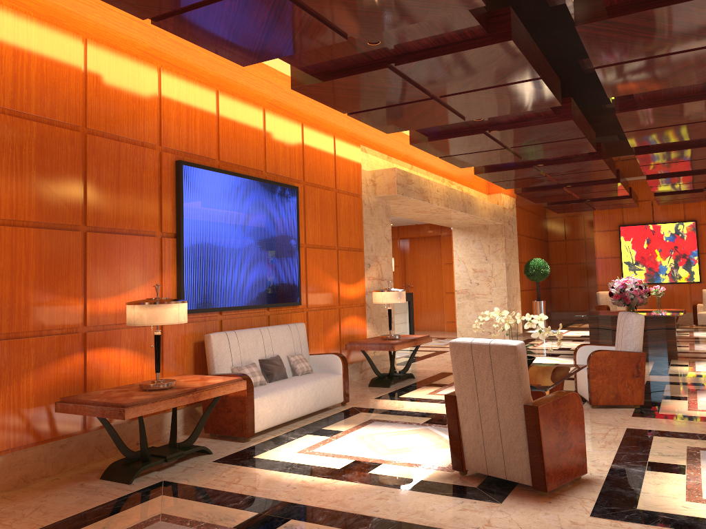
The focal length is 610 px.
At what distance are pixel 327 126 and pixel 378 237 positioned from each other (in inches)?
82.1

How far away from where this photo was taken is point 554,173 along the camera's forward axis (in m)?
11.2

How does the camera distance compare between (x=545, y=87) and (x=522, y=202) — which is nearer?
(x=545, y=87)

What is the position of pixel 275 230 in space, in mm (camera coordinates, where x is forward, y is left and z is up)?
(7041, 894, 112)

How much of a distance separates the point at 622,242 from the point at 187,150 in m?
15.2

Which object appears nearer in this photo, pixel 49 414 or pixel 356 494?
pixel 356 494

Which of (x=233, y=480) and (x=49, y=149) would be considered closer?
(x=233, y=480)

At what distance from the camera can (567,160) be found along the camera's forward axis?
1025cm

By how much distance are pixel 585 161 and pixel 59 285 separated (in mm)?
8341

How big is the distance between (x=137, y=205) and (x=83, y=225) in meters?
0.57

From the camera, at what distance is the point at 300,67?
5665 mm

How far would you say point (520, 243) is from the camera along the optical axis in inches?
691

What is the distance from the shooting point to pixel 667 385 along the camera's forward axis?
24.7 ft

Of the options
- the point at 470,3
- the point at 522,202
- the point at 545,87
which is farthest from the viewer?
the point at 522,202

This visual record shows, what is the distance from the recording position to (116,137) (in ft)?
17.2

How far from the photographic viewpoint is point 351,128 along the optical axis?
29.6 ft

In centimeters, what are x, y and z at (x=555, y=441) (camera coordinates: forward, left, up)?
(383, -127, -126)

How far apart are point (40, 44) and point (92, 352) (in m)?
2.41

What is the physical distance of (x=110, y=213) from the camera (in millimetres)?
5105

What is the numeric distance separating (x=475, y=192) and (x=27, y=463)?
449 inches

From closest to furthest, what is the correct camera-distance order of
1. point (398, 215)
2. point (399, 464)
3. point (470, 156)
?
point (399, 464) → point (470, 156) → point (398, 215)

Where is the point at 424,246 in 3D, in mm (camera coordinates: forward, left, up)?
(17583, -2054, -177)

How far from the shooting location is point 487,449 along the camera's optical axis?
4052mm
